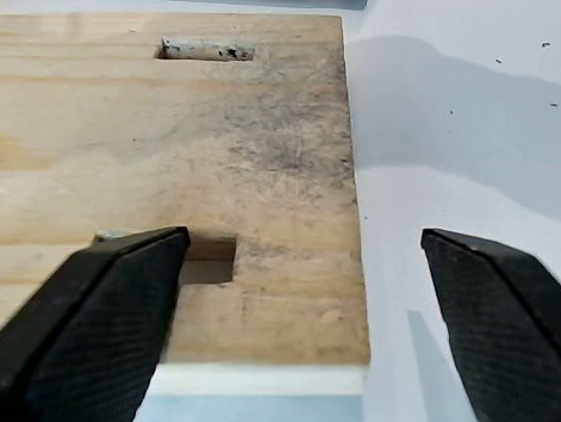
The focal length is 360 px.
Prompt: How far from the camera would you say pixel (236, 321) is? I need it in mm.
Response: 84 mm

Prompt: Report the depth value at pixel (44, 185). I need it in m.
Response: 0.109 m

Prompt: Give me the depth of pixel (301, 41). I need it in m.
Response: 0.145 m

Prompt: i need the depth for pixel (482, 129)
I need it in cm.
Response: 15.7 cm

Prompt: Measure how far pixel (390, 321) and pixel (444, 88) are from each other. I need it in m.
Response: 0.119 m

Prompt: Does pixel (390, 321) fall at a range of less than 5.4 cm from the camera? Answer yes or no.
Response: No

